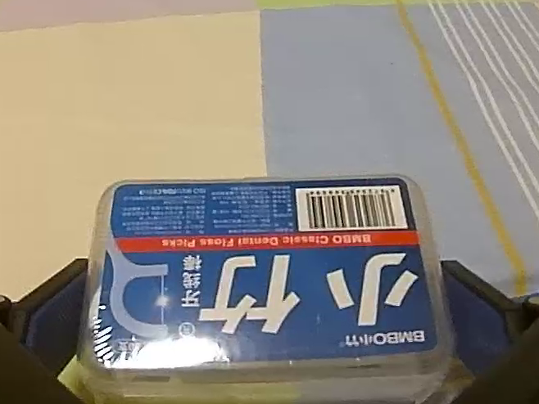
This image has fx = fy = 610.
<question>Can you tell how far the blue label @ (215, 271) is from the camera?</question>
<answer>129 mm.</answer>
